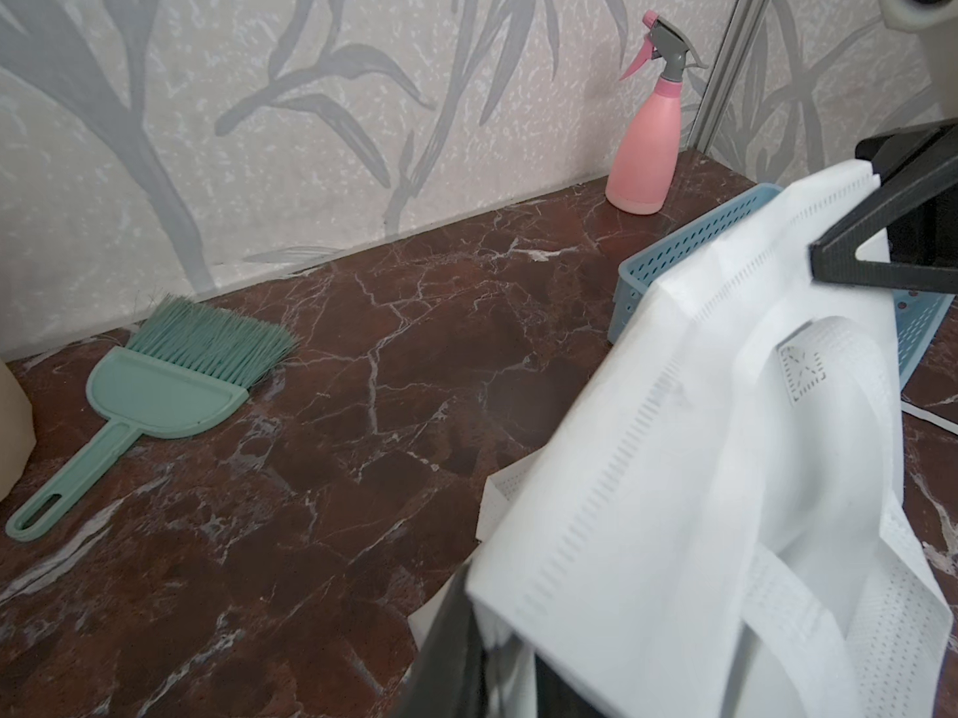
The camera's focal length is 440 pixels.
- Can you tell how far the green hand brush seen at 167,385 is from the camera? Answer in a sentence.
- Along the camera's viewing axis, the green hand brush seen at 167,385 is 344mm out.
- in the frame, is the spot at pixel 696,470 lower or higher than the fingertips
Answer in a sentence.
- In the frame, the spot at pixel 696,470 appears higher than the fingertips.
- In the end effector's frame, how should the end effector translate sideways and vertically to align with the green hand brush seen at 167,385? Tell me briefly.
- Shift 269mm left and 100mm down.
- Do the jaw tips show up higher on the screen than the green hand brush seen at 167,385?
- No.
